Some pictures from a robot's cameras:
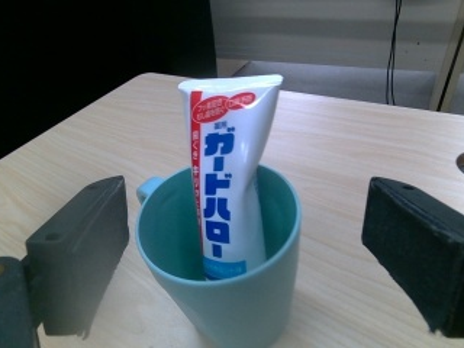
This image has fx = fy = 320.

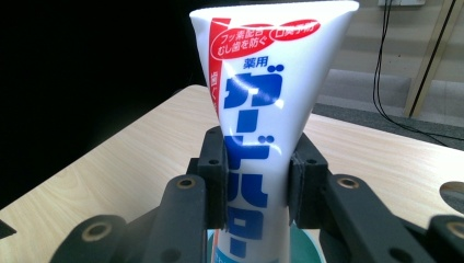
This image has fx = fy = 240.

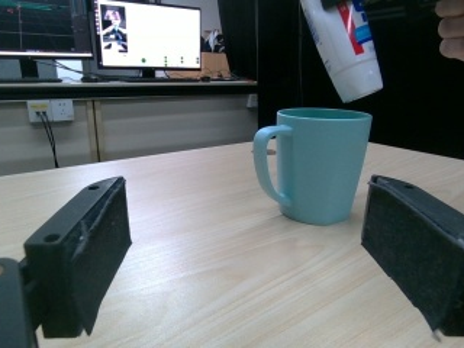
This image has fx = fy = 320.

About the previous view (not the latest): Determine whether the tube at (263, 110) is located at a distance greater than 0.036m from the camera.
yes
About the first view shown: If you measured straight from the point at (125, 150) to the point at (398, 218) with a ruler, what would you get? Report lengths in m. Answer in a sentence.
Taking depth into account, the point at (125, 150) and the point at (398, 218) are 0.378m apart.
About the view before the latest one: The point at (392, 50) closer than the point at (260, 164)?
no
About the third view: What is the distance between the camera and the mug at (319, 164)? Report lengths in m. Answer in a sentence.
The camera depth at the mug at (319, 164) is 0.278m.
